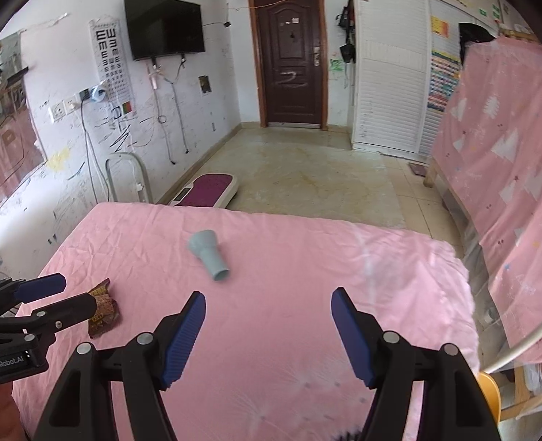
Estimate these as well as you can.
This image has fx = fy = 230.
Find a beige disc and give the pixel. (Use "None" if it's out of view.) None
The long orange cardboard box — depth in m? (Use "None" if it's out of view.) None
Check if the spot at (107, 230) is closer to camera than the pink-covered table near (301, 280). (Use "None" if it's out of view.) Nope.
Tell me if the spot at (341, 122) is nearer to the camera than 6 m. Yep.
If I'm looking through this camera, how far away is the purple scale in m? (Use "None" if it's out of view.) 1.515
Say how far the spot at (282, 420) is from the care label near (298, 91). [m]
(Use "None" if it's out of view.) None
